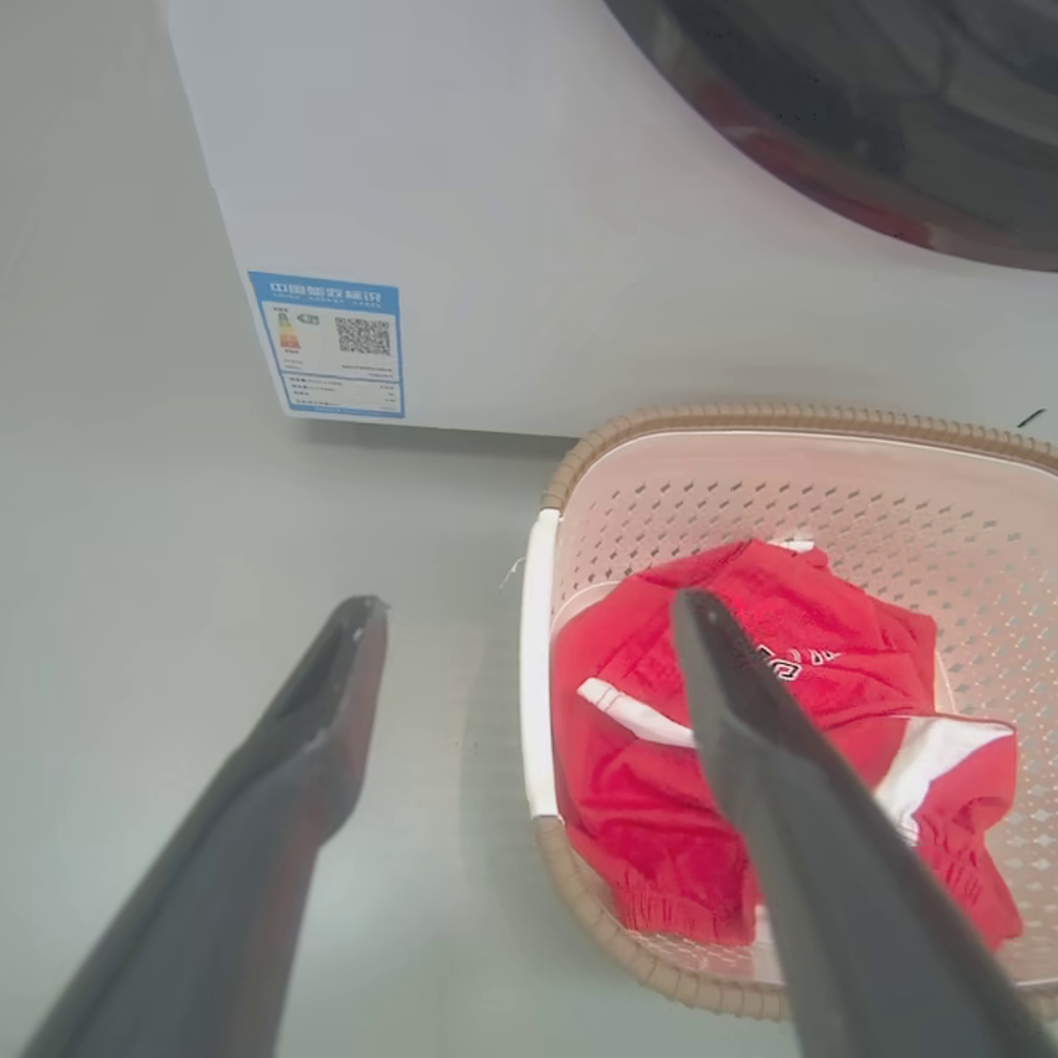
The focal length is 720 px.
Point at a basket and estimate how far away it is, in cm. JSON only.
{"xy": [977, 526], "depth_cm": 38.5}
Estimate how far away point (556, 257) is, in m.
0.314
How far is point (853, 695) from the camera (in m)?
0.346
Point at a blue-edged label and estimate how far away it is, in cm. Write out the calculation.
Location: (331, 321)
Edge pixels: (269, 342), (399, 348)
Apparent size = √((399 - 269)² + (348 - 342)²) = 130 px
Physical size ≈ 6.8 cm
Depth = focal length · physical size / apparent size = 720 · 6.8 / 130 = 37.7 cm
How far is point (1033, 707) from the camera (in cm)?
38.0
